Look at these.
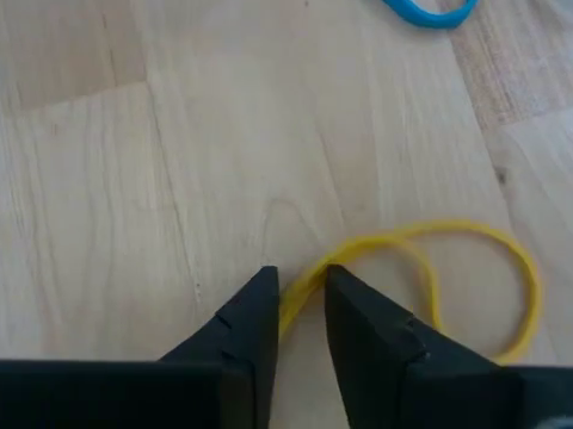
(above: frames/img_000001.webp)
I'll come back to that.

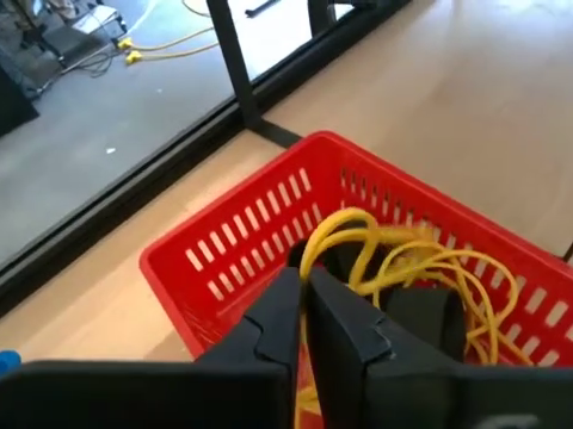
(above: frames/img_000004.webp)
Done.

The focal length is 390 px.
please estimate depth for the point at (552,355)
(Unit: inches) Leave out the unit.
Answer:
6.4
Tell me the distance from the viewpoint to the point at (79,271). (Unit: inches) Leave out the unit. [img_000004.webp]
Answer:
9.7
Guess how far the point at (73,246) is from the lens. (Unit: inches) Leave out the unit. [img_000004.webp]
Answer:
9.9
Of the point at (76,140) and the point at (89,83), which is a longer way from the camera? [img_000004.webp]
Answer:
point at (89,83)
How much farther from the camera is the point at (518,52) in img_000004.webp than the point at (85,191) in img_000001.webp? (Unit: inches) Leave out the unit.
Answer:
8.0
